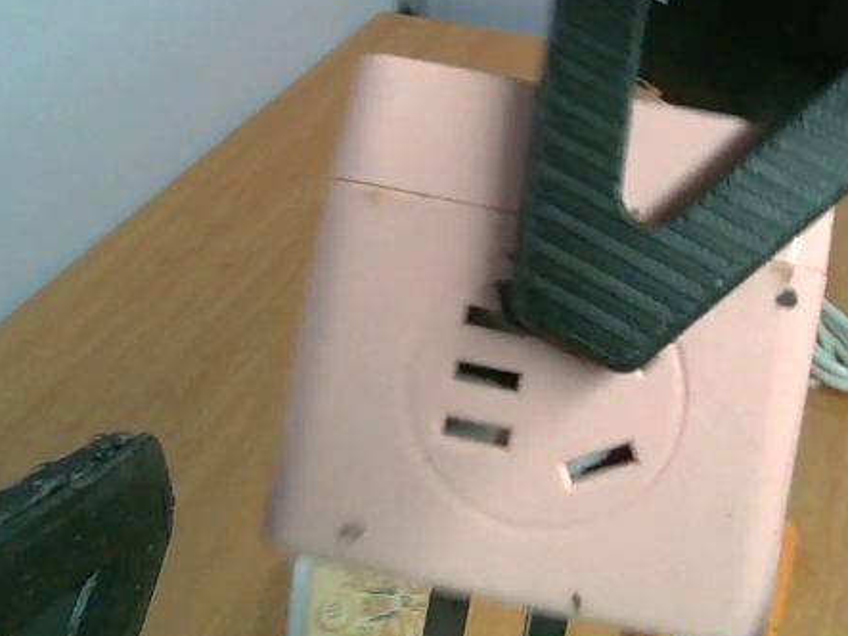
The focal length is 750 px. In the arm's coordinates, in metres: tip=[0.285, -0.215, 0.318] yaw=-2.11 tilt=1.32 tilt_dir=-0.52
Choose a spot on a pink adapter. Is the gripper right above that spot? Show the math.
Pink adapter: at (464, 458)
Where the gripper would land: (515, 480)
Gap right in the image ≈ -0.004 m
Gap up in the image ≈ -0.006 m (measured in the arm's xy plane; from this camera angle, the point appears above the landing spot)
Image right, in the arm's axes = (cos(yaw), sin(yaw)) = (cos(-2.11), sin(-2.11)) = (-0.513, -0.858)
Image up, in the arm's axes = (-sin(yaw), cos(yaw)) = (0.858, -0.513)
Move = gap right · image right + gap up · image up = -0.004 · (-0.513, -0.858) + (-0.006) · (0.858, -0.513) = (-0.003, 0.007) m
Target = tip + move = (0.285, -0.215) + (-0.003, 0.007) = (0.282, -0.208) m
Distance to move = √((-0.003)² + 0.007²) = 0.008 m
Lined up (within 0.02 m)? 0.008 < 0.02, so yes
